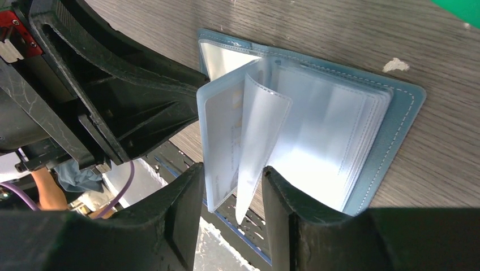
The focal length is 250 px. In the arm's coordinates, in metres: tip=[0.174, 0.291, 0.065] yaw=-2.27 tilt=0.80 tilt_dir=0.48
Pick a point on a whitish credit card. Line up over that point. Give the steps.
Whitish credit card: pixel (223, 136)
Where the gripper would land: (246, 158)
Gap right in the image ≈ -0.005 m
Gap up in the image ≈ 0.022 m
Image right, in the arm's axes = (cos(yaw), sin(yaw)) = (cos(-2.27), sin(-2.27)) = (-0.644, -0.765)
Image up, in the arm's axes = (-sin(yaw), cos(yaw)) = (0.765, -0.644)
Move = gap right × image right + gap up × image up = -0.005 × (-0.644, -0.765) + 0.022 × (0.765, -0.644) = (0.020, -0.010) m
New position = tip + move = (0.174, 0.291) + (0.020, -0.010) = (0.194, 0.281) m
Distance to move = √(0.020² + (-0.010)²) = 0.022 m
Lined up before the move (within 0.02 m)? 0.022 ≥ 0.02, so no
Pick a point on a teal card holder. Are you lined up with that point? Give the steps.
Teal card holder: pixel (398, 130)
Where the gripper would land: (246, 158)
Gap right in the image ≈ 0.068 m
Gap up in the image ≈ 0.035 m
Image right, in the arm's axes = (cos(yaw), sin(yaw)) = (cos(-2.27), sin(-2.27)) = (-0.644, -0.765)
Image up, in the arm's axes = (-sin(yaw), cos(yaw)) = (0.765, -0.644)
Move = gap right × image right + gap up × image up = 0.068 × (-0.644, -0.765) + 0.035 × (0.765, -0.644) = (-0.017, -0.075) m
New position = tip + move = (0.174, 0.291) + (-0.017, -0.075) = (0.157, 0.216) m
Distance to move = √((-0.017)² + (-0.075)²) = 0.077 m
Lined up (within 0.02 m)? 0.077 ≥ 0.02, so no
